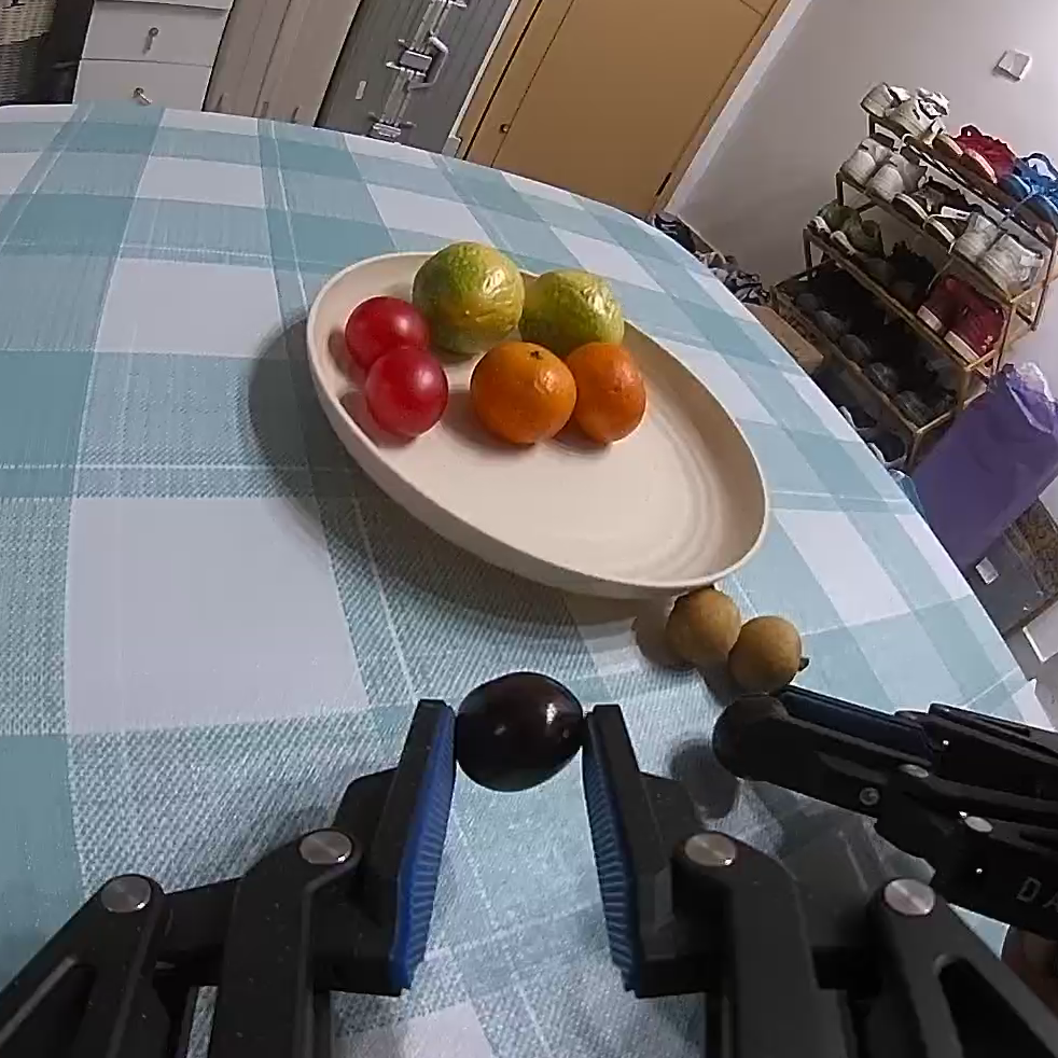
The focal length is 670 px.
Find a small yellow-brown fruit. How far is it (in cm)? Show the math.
Position in the image: (707, 621)
Edges: (685, 663), (720, 592)
Span in the image = sqrt((720 - 685)^2 + (663 - 592)^2) = 79 px
Actual span: about 2.6 cm
Distance from the camera = focal length * actual span / span in the image = 670 * 2.6 / 79 = 22.1 cm
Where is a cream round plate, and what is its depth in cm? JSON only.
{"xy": [665, 510], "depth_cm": 26.9}
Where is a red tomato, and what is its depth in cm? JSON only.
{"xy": [384, 324], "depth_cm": 22.7}
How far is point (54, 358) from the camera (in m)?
0.187
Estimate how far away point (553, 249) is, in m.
0.441
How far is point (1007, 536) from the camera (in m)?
1.324
